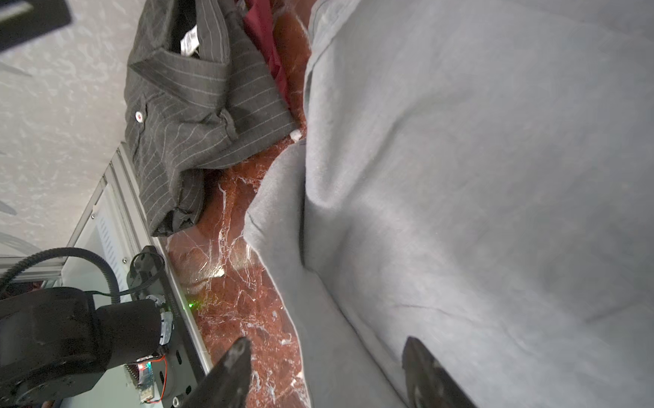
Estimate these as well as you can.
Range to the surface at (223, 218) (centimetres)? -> The camera is 29.8 centimetres from the surface at (223, 218).
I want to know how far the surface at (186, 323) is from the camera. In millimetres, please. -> The surface at (186, 323) sits about 307 millimetres away.
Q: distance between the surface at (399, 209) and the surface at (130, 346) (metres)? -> My estimate is 0.311 metres.
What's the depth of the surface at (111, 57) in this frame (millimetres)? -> Close to 377 millimetres.
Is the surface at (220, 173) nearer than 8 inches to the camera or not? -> Nope
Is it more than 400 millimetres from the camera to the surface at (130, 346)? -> Nope
